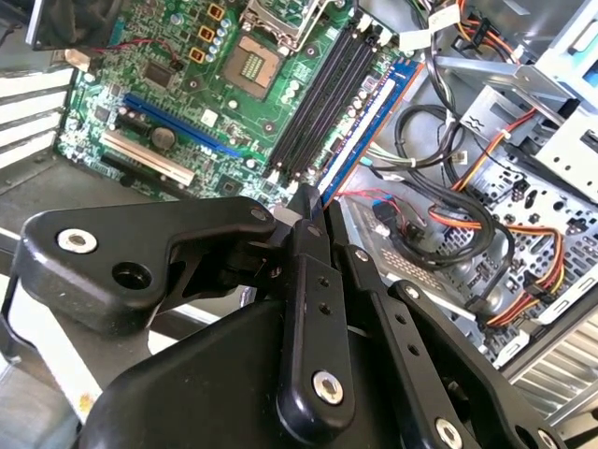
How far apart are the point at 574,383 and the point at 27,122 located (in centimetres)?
73.9

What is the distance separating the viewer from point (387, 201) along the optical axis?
35.3 centimetres

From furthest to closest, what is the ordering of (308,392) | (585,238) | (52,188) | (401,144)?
1. (401,144)
2. (52,188)
3. (585,238)
4. (308,392)

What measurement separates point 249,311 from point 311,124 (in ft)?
0.918

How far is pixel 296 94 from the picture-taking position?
13.00 inches

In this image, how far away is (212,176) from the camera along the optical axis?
36.1cm

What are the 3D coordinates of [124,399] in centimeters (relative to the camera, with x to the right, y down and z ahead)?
(-2.5, 2.5, 5.3)

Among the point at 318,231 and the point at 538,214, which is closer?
the point at 318,231

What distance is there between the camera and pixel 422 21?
29.7 cm

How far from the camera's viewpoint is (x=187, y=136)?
34.3 cm

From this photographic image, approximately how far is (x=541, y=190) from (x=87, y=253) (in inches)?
14.39

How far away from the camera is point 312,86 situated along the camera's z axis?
32.2 cm

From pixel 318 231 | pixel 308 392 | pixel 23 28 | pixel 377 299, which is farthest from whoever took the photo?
pixel 23 28

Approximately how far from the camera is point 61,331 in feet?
0.213

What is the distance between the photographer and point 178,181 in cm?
35.9

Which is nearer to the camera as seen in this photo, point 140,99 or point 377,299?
point 377,299

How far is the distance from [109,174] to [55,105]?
0.239 ft

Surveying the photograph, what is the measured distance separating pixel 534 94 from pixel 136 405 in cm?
27.2

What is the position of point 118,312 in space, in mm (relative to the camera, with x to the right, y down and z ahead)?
(-32, 16, 65)

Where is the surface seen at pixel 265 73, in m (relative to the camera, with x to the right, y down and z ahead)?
(-0.028, -0.130, 0.319)

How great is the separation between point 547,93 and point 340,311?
21.7 cm

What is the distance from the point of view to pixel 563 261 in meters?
0.279

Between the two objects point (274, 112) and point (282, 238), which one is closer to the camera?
point (282, 238)
